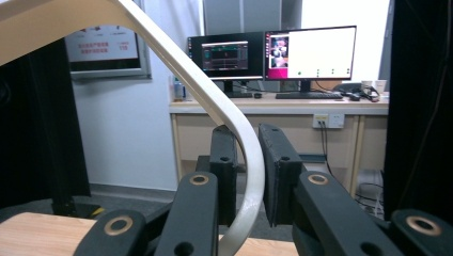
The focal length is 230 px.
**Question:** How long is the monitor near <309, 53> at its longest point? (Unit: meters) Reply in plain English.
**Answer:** My estimate is 0.59 m.

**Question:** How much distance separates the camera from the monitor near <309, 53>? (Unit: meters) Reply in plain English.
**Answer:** 1.61 m or so.

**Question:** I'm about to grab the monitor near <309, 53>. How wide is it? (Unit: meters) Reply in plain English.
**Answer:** That'd be about 0.35 m.

